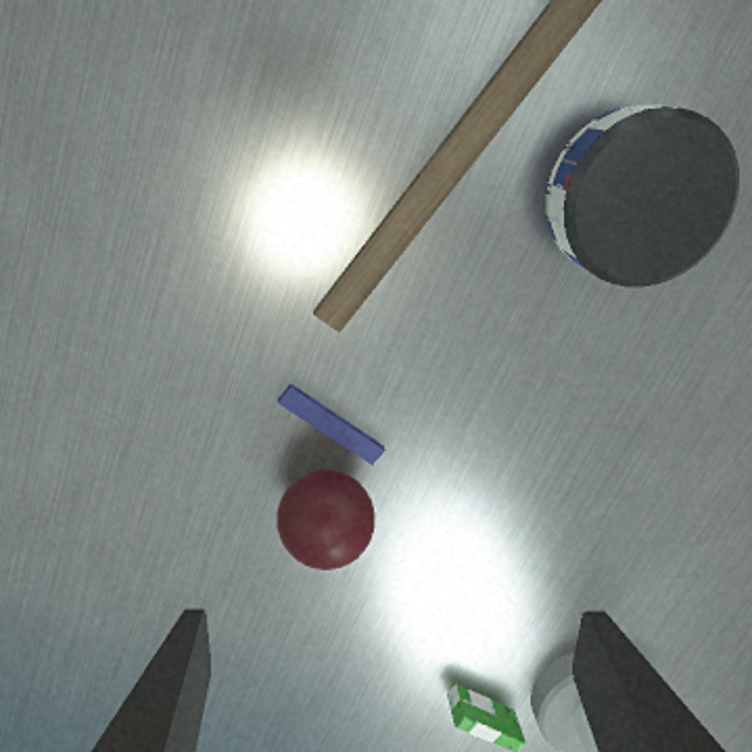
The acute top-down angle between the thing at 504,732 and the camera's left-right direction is 33°.
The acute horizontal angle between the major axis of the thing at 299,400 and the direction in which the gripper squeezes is 38°.
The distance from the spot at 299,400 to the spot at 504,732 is 0.284m.
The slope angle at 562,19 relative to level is 0°.
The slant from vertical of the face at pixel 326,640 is 90°.
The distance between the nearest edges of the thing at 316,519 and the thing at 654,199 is 0.167m.
